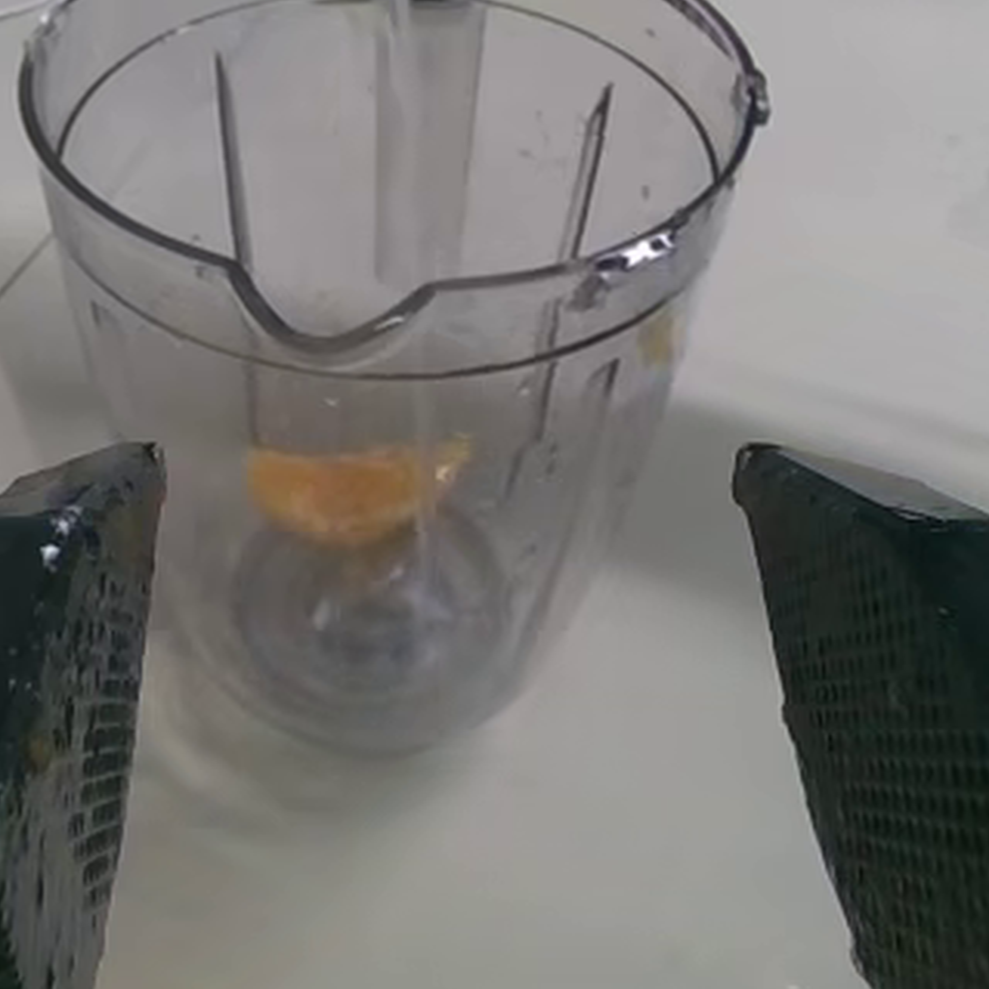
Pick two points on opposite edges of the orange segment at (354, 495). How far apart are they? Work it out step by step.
Actual size ~ 3.4 cm
Edge pixels: (255, 500), (446, 491)
Apparent size = sqrt((446 - 255)**2 + (500 - 491)**2) = 191 px
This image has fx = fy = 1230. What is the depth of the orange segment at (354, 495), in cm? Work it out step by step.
Depth = focal length * actual size / apparent size = 1230 * 3.4 / 191 = 21.9 cm
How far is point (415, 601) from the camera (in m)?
0.24
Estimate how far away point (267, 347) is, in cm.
17.9
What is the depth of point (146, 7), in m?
0.24
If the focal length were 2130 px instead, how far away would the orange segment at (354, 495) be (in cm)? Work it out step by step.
Depth = focal length * actual size / apparent size = 2130 * 3.4 / 191 = 37.9 cm
